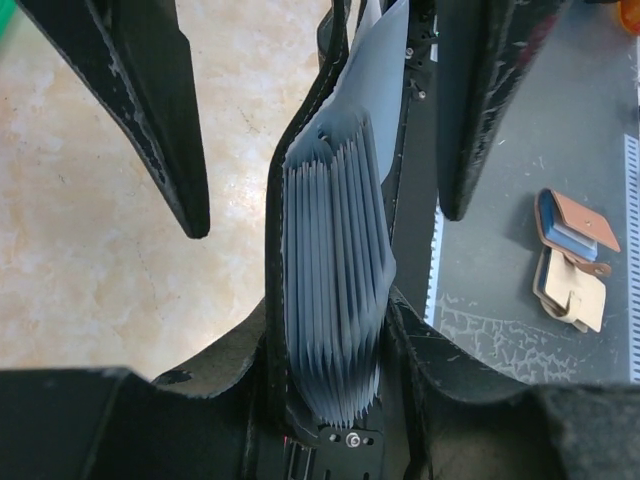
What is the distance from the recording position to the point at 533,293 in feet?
1.75

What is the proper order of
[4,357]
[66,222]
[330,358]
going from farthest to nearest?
1. [66,222]
2. [4,357]
3. [330,358]

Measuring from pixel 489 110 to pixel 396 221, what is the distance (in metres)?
0.37

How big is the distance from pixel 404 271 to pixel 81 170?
31.9 cm

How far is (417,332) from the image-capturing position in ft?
0.33

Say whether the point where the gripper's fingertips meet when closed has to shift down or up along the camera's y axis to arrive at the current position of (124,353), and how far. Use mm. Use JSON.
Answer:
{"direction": "down", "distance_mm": 72}

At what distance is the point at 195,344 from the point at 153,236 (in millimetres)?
99

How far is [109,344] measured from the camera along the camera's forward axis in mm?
348

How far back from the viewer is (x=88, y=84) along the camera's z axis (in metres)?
0.10

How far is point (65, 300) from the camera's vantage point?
0.34 metres

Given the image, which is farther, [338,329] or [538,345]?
[538,345]

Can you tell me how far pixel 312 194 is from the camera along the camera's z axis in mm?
108

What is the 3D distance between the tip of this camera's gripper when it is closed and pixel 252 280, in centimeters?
26.3

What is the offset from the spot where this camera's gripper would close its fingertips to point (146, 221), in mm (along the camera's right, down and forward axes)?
(-154, -35, 227)

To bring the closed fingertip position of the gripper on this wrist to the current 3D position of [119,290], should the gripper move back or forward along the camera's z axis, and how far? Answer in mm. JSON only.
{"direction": "forward", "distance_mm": 209}

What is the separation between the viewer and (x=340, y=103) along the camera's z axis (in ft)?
0.40

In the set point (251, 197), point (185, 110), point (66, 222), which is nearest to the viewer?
point (185, 110)

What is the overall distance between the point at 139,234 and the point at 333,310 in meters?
0.32

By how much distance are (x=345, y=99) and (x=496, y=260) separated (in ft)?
1.48

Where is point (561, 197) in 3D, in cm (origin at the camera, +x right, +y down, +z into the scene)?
(30.8, -5.4, 53.5)

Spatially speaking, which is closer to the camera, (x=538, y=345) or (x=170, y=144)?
(x=170, y=144)

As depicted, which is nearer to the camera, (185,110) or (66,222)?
(185,110)

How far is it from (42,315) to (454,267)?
39.9cm

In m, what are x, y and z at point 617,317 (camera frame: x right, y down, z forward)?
(0.420, 0.109, 0.588)

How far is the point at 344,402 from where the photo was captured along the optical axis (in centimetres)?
9.7

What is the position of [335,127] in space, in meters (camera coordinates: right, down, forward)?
(0.004, -0.031, 0.119)

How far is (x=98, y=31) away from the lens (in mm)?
87
